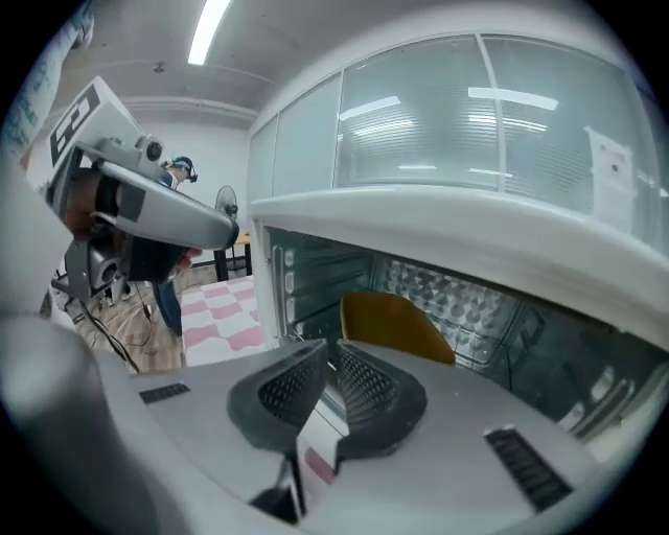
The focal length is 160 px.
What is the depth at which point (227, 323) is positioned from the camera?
0.326 m

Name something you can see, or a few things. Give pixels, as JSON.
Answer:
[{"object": "yellow food container", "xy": [394, 324]}]

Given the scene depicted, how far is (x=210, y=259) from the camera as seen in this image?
90.36 inches

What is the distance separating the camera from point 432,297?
0.270 meters

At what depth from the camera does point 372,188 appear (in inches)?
2.53

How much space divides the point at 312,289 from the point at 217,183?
10.234 feet

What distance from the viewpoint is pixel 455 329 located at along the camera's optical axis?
0.781 ft

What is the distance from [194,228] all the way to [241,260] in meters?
3.078

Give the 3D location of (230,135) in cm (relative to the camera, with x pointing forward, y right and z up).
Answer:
(201.0, -187.7, 230.3)

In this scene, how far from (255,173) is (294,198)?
2.732 meters

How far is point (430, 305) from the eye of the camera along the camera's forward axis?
0.272m

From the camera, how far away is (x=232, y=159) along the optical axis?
2177mm

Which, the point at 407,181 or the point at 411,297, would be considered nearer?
the point at 411,297

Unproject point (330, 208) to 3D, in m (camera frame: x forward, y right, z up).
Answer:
(0.081, -0.003, 0.030)

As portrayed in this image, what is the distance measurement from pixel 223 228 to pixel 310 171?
4.778 ft

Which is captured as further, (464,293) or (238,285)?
(238,285)

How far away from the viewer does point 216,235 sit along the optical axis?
8.4cm

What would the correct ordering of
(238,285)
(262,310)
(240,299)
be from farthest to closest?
(238,285)
(240,299)
(262,310)
